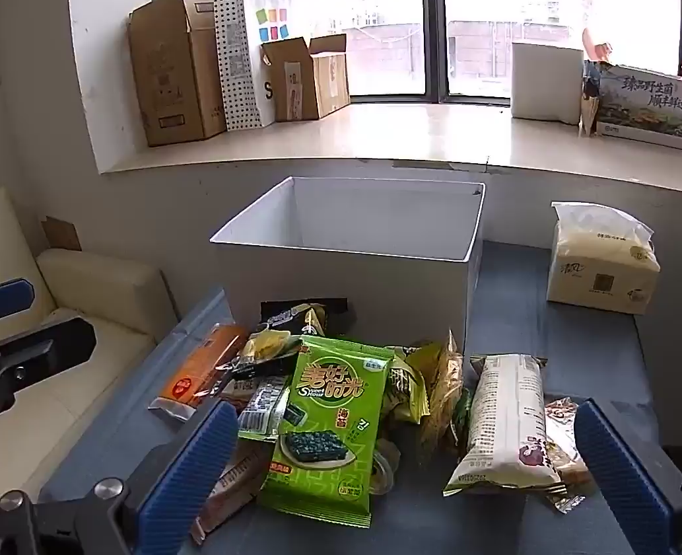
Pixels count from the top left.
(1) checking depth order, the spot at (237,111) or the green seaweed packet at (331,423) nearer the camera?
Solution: green seaweed packet at (331,423)
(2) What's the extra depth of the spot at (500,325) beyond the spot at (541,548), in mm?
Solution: 219
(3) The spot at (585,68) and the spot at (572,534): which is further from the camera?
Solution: spot at (585,68)
